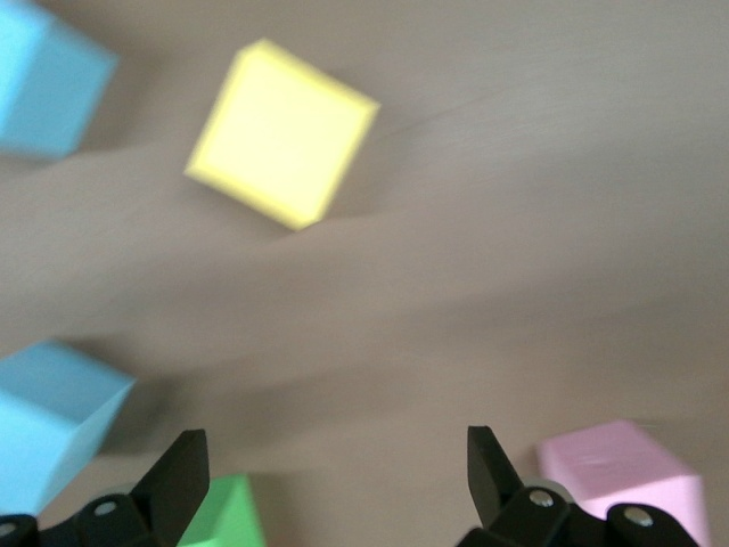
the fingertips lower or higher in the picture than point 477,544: higher
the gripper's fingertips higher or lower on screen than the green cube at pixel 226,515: higher
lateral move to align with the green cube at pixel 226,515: left by 2.8 inches
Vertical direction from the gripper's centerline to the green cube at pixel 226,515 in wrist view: down
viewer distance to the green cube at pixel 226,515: 10.0 inches
